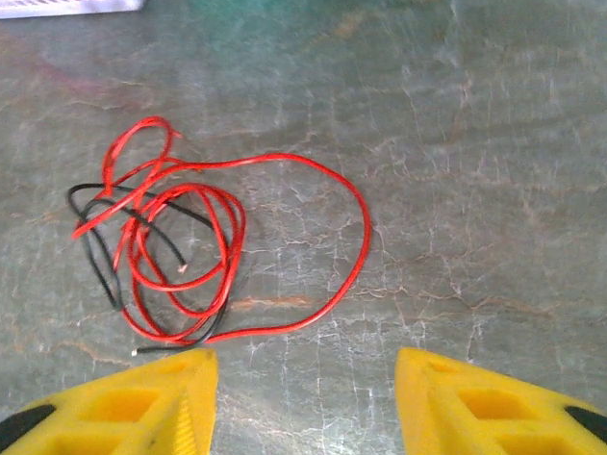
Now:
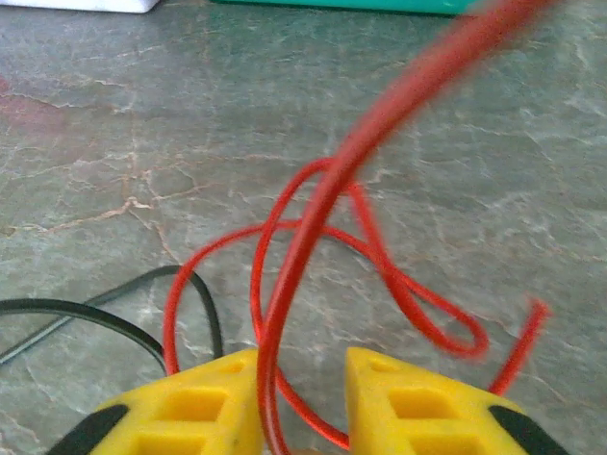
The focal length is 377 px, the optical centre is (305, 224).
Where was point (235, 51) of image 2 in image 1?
[209, 39]
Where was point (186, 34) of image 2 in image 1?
[174, 26]
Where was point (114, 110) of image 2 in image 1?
[141, 106]
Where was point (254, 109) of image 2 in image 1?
[229, 93]
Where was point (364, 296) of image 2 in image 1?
[300, 218]
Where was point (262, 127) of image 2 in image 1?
[236, 108]
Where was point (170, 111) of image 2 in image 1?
[177, 102]
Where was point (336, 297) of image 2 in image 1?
[286, 220]
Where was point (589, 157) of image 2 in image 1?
[439, 103]
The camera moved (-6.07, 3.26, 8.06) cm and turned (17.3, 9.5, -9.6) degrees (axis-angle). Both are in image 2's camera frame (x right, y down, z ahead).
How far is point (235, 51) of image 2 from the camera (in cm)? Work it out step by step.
In image 1: (209, 39)
Lens distortion: small
With the camera's turn undone = (209, 39) rotated by (-17.3, -9.5, 9.6) degrees = (174, 142)
Disparity in y = 142 - 51 = 91 px
Pixels from centre = 142 - 224 = -82 px
Depth = (focal length * move down - pixels from centre * move ahead) / disparity = (377 * 3.26 - (-82) * 8.06) / 91 = (1229.02 - (-660.92)) / 91 = 1889.94 / 91 = 20.8 cm
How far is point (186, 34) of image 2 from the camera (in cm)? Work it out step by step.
In image 1: (174, 26)
Lens distortion: small
With the camera's turn undone = (174, 26) rotated by (-17.3, -9.5, 9.6) degrees = (144, 124)
Disparity in y = 124 - 34 = 90 px
Pixels from centre = 124 - 224 = -100 px
Depth = (focal length * move down - pixels from centre * move ahead) / disparity = (377 * 3.26 - (-100) * 8.06) / 90 = (1229.02 - (-806)) / 90 = 2035.02 / 90 = 22.6 cm
